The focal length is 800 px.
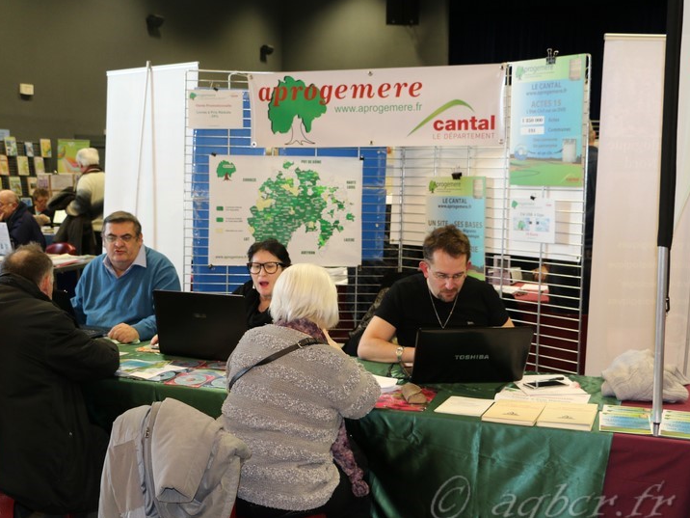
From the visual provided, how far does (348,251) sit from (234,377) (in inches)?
91.8

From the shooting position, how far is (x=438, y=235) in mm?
3143

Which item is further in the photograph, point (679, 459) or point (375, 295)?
point (375, 295)

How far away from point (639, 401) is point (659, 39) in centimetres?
195

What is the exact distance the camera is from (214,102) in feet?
15.2

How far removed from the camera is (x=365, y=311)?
4.78 m

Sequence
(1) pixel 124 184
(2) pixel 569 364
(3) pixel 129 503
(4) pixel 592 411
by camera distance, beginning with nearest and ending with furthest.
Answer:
(3) pixel 129 503 < (4) pixel 592 411 < (2) pixel 569 364 < (1) pixel 124 184

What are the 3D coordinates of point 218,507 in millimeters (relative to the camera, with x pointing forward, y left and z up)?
(2049, 325, -639)

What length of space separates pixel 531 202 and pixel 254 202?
60.6 inches

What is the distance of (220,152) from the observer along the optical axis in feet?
15.8

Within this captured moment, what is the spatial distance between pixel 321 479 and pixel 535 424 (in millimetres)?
651

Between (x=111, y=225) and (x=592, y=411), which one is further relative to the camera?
(x=111, y=225)

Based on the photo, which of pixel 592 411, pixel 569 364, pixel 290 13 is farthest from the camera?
pixel 290 13

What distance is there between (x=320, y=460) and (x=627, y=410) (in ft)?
3.23

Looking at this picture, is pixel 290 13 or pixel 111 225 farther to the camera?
pixel 290 13

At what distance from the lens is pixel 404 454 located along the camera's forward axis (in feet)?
8.31

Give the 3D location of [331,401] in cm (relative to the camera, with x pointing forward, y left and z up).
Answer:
(227, 4, -40)

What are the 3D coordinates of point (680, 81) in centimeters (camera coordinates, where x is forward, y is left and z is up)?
(210, -87, 46)

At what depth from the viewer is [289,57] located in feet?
46.9

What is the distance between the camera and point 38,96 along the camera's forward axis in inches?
395

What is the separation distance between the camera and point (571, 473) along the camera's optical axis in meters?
2.32

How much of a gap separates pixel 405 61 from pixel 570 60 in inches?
374

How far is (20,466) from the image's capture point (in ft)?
8.26
